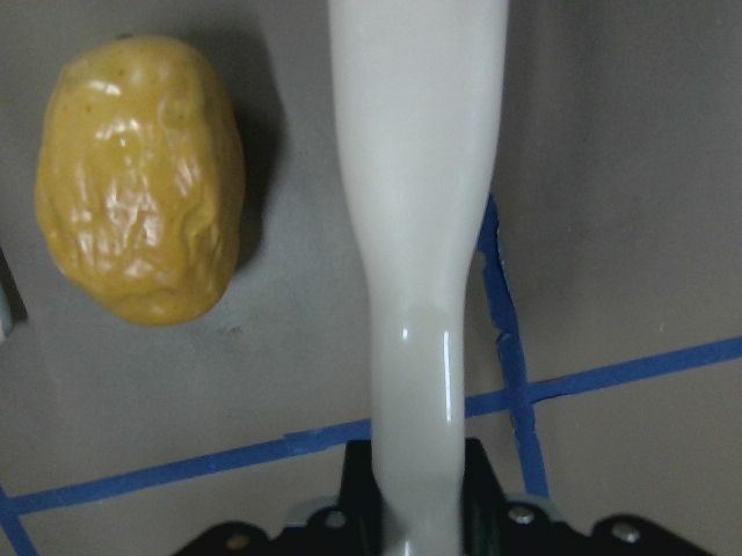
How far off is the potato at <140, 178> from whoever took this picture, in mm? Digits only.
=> 154
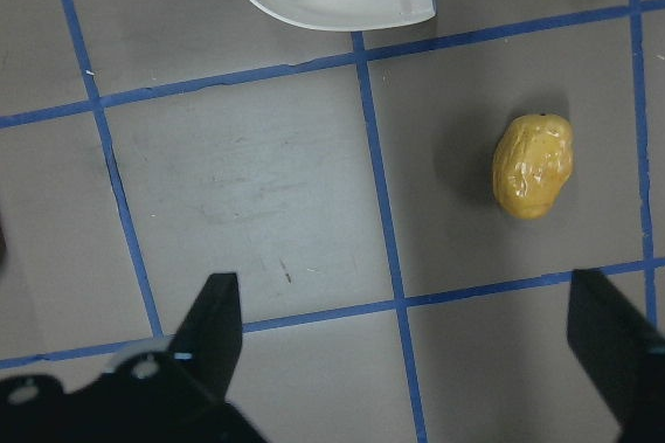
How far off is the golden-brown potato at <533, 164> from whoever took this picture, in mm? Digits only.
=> 442
